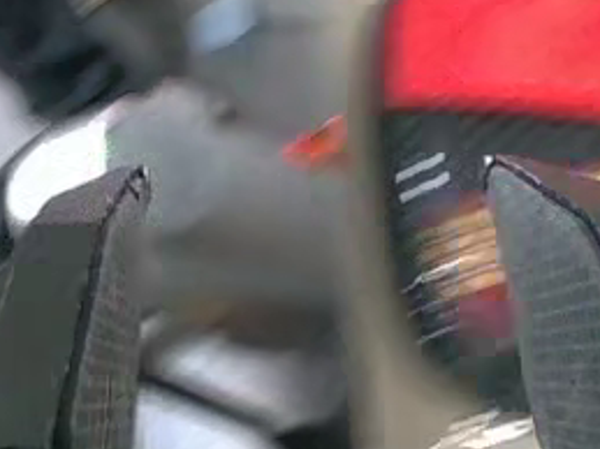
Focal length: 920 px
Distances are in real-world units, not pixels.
pixel (61,202) ↔ pixel (566,295) distance: 0.049 metres.
pixel (61,202) depth: 0.090 metres.
point-to-point distance pixel (360,177)–pixel (390,308): 0.033 metres.
pixel (557,144) depth estimate: 0.197 metres.
pixel (566,295) depth value: 0.086 metres.
pixel (501,31) observed depth: 0.214 metres.
pixel (360,177) distance from lens: 0.224 metres.
point-to-point distance pixel (501,31)–pixel (480,329): 0.072 metres.
